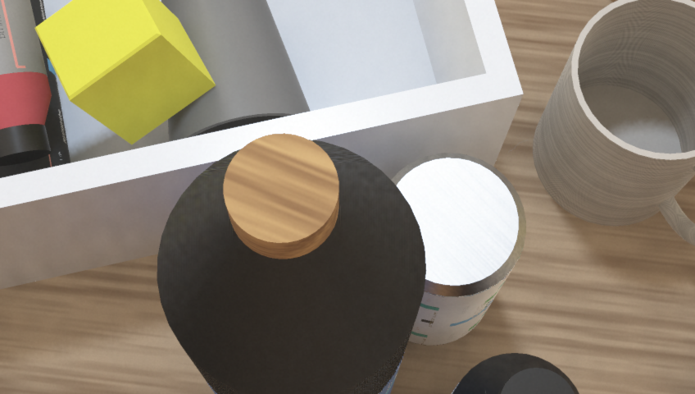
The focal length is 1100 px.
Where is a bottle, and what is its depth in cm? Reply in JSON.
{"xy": [292, 271], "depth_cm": 30.5}
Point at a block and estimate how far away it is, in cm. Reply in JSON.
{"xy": [124, 62], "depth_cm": 50.1}
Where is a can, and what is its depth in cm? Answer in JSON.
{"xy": [461, 240], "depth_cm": 47.9}
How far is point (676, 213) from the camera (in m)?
0.58
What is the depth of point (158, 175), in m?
0.49
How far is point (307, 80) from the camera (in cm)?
63.1
